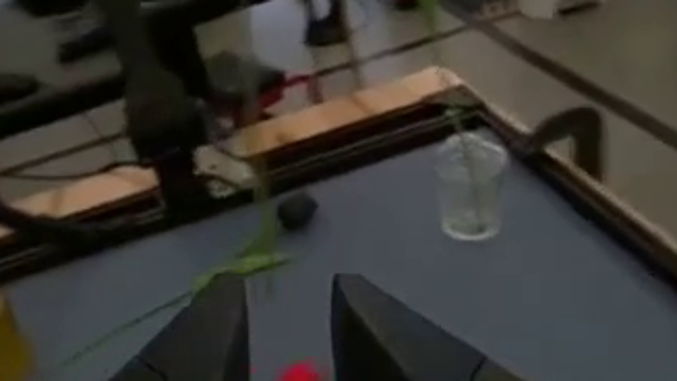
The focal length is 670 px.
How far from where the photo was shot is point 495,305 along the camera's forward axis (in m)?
0.606

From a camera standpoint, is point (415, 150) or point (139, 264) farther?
point (415, 150)

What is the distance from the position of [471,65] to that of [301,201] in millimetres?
2230

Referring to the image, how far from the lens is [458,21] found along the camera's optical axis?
319.8cm

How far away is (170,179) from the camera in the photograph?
767mm

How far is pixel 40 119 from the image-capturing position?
102.2 cm

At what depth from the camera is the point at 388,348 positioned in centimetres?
8.2

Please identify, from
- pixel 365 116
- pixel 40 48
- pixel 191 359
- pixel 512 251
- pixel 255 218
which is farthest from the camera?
pixel 40 48

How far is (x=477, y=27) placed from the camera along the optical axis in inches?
123.11

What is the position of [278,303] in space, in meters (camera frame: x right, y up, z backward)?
(-0.059, -0.108, -0.644)

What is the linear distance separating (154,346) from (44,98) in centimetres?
104.8

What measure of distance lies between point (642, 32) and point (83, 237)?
2601 mm

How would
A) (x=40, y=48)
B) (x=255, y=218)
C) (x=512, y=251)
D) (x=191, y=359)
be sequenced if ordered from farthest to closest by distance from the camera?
(x=40, y=48) → (x=255, y=218) → (x=512, y=251) → (x=191, y=359)

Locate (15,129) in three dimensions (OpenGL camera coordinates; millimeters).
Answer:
(-519, 99, -1019)

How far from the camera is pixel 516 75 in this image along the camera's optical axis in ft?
8.869

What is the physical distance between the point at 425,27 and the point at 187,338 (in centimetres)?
325.6

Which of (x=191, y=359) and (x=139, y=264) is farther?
(x=139, y=264)

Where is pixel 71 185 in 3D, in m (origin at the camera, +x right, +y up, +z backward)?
(-0.367, 0.007, -0.884)

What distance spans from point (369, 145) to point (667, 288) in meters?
0.354

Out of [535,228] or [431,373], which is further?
[535,228]

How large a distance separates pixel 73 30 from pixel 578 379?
100.8 cm

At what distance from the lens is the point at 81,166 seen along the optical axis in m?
0.926

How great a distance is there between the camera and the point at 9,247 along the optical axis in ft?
2.506
